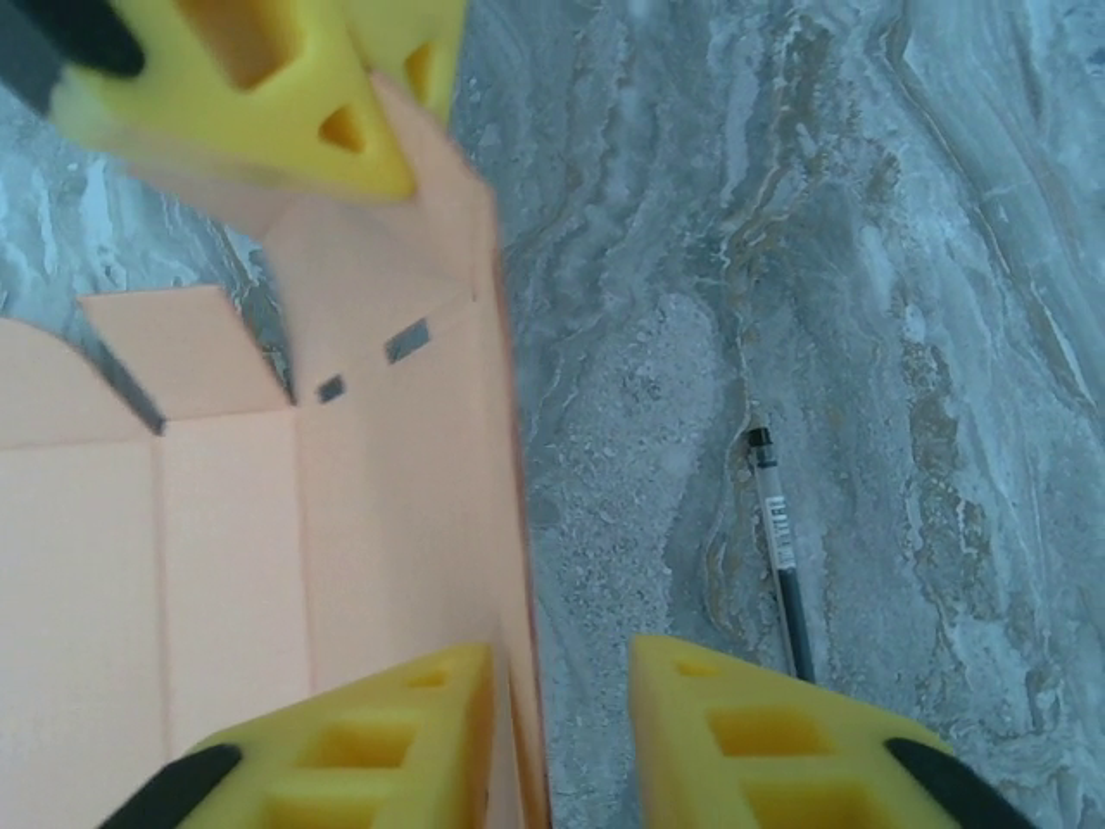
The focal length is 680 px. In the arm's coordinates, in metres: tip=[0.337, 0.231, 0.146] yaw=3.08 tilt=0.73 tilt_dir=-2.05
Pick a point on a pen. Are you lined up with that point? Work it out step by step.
Pen: at (765, 461)
Spot straight below the gripper: (424, 613)
Gap right in the picture: about 0.124 m
Gap up in the picture: about 0.051 m
Picture right, in the arm's axes = (cos(yaw), sin(yaw)) = (cos(3.08), sin(3.08)) = (-0.998, 0.062)
Picture up, in the arm's axes = (-sin(yaw), cos(yaw)) = (-0.062, -0.998)
Move = gap right * picture right + gap up * picture up = 0.124 * (-0.998, 0.062) + 0.051 * (-0.062, -0.998) = (-0.127, -0.043) m
Goal = tip + move = (0.337, 0.231) + (-0.127, -0.043) = (0.210, 0.188) m
Distance to move = sqrt((-0.127)^2 + (-0.043)^2) = 0.134 m
Lined up (within 0.02 m)? 0.134 >= 0.02, so no
